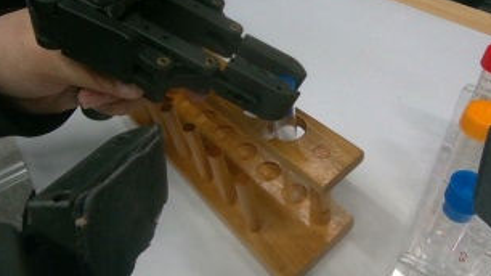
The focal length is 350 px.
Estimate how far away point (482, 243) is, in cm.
17.4
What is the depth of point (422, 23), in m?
0.469
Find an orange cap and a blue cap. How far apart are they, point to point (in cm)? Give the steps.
Orange cap: pixel (485, 114), depth ≈ 16.6 cm
Blue cap: pixel (459, 194), depth ≈ 14.1 cm
Gap across the image ≈ 4.1 cm
Depth gap = 16.6 − 14.1 = 2.5 cm
Total distance = √(gap across the image² + depth gap²) = √(4.1² + 2.5²) = 4.8 cm
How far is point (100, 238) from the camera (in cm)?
6.1
